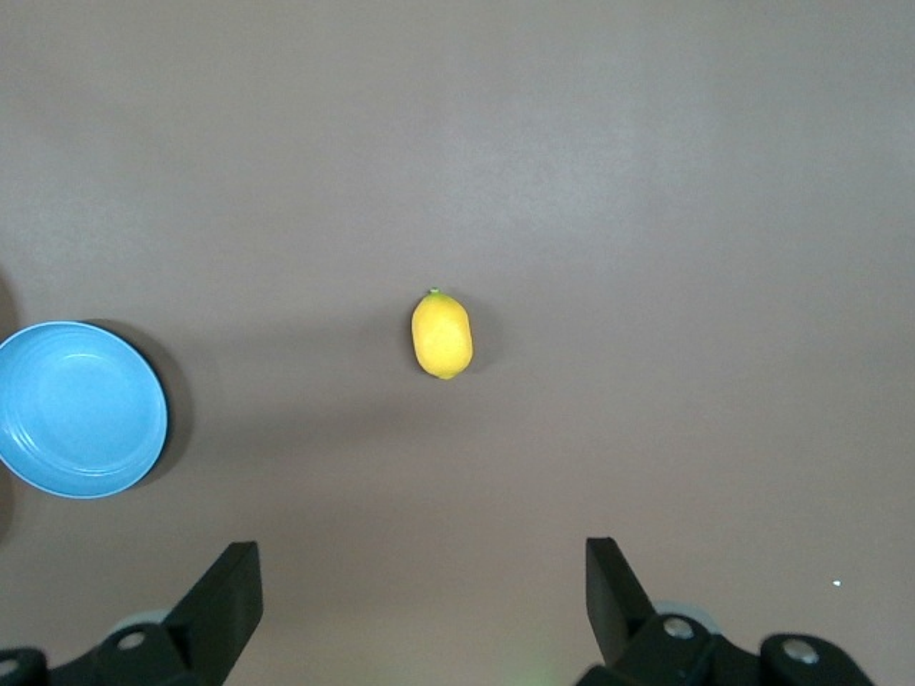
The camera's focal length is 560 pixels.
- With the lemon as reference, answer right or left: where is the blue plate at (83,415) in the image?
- left
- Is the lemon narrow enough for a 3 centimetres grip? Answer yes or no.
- no
